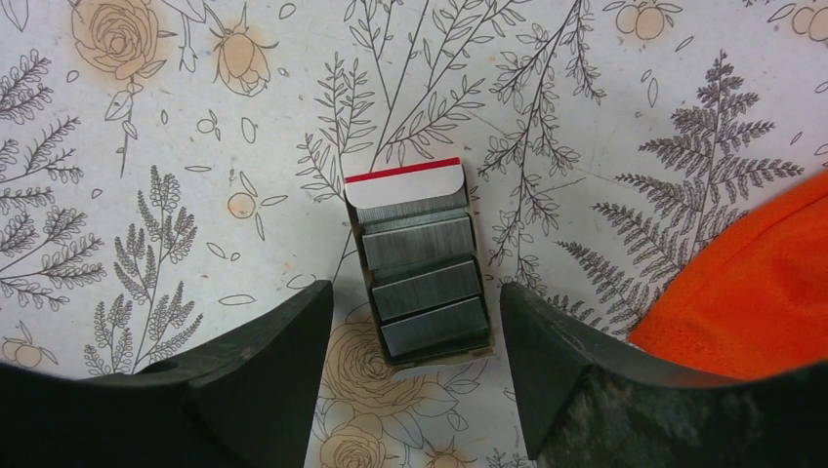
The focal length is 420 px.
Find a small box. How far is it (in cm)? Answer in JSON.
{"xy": [412, 226], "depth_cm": 14.0}
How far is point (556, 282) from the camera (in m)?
0.16
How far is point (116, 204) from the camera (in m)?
0.14
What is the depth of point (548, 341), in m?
0.10
